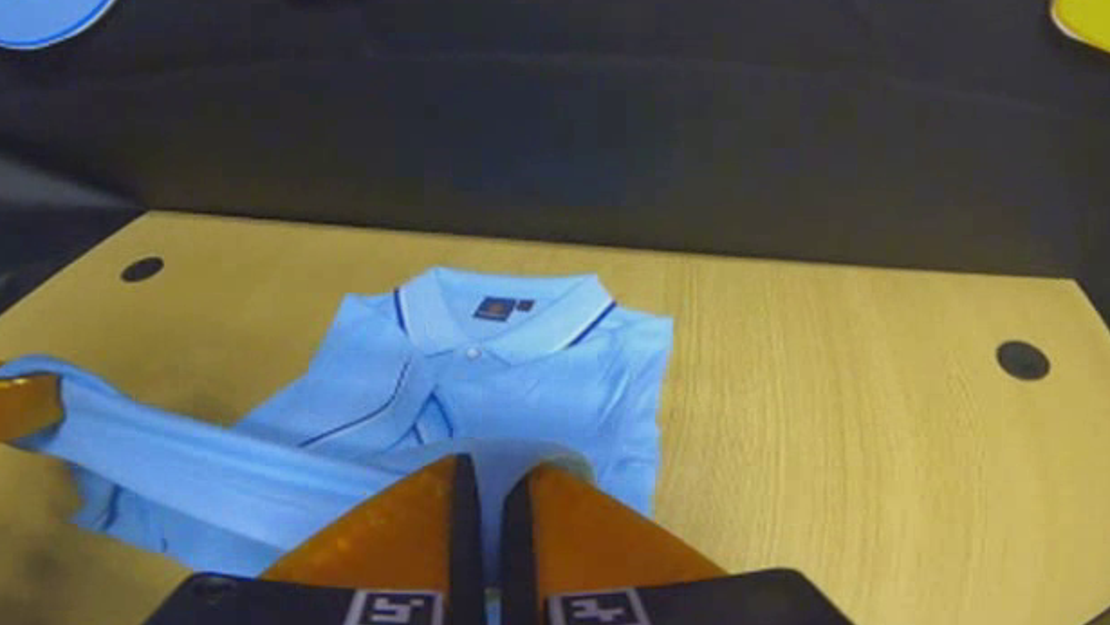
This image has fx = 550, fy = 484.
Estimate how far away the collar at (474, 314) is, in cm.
47.6
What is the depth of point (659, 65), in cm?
34.2
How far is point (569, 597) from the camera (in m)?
0.070
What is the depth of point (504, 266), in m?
0.519
